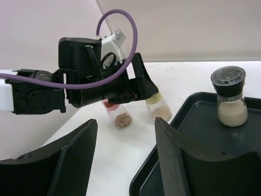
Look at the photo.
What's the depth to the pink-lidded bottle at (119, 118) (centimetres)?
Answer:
The camera is 54.5 centimetres from the pink-lidded bottle at (119, 118).
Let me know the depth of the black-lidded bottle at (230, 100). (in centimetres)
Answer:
36.0 centimetres.
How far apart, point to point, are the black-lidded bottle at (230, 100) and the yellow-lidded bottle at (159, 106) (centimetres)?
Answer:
roughly 17.3 centimetres
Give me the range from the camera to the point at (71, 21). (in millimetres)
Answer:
765 millimetres from the camera.
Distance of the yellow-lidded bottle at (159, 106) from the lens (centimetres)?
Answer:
Depth: 47.3 centimetres.
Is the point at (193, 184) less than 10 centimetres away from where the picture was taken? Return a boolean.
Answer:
true
